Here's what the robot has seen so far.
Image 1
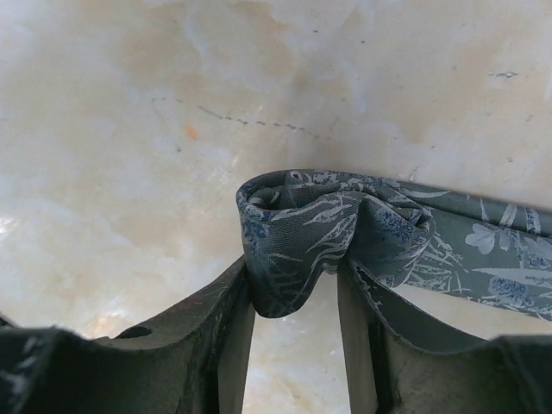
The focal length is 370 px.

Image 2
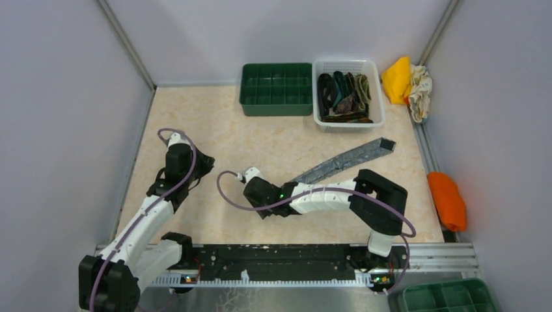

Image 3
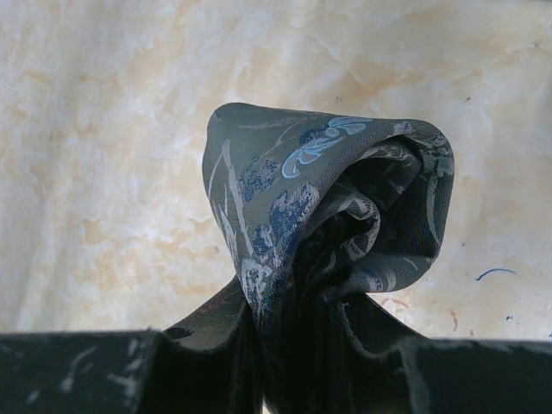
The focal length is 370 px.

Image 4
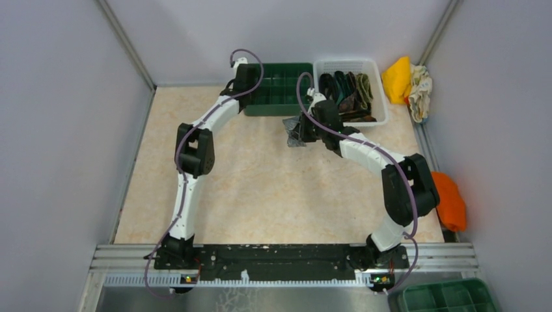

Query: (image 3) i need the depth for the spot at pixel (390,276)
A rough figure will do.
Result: 11 cm or so.
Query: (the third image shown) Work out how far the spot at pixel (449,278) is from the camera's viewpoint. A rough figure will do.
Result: About 23 cm from the camera.
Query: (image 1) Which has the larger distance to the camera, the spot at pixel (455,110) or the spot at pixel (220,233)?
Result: Probably the spot at pixel (220,233).
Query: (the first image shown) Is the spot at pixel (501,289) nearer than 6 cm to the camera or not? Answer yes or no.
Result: no
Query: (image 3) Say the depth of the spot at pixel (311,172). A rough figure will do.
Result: The spot at pixel (311,172) sits about 9 cm away.
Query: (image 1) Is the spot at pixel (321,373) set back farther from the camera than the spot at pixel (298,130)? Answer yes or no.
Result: yes
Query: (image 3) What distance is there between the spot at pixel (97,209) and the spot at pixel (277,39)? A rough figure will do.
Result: I get 25 cm.
